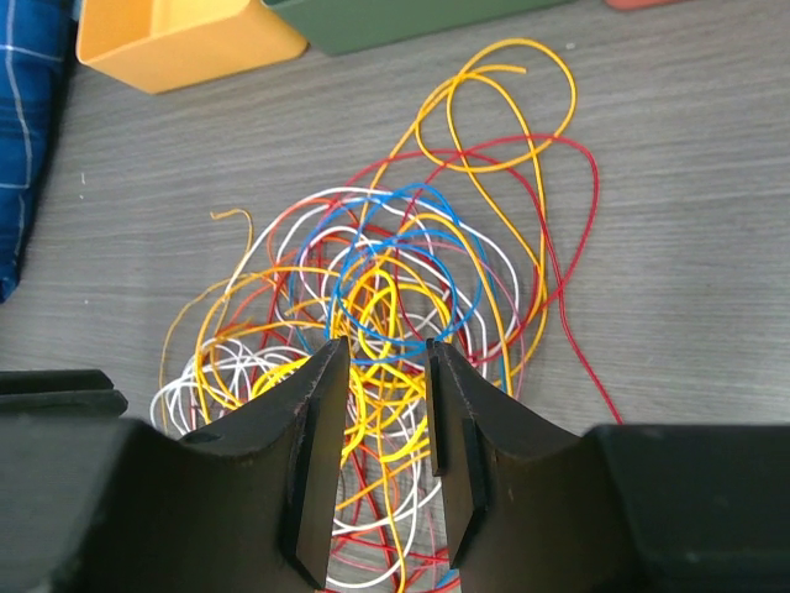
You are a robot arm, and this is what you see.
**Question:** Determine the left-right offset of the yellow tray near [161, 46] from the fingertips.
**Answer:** left by 16.1 centimetres

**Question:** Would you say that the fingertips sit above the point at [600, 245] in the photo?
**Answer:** no

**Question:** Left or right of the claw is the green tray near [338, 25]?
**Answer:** left

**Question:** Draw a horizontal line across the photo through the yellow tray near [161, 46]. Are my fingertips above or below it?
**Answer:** below

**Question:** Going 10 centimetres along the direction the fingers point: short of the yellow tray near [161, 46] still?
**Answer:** yes

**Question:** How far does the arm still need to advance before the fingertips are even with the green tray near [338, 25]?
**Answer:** around 22.5 centimetres

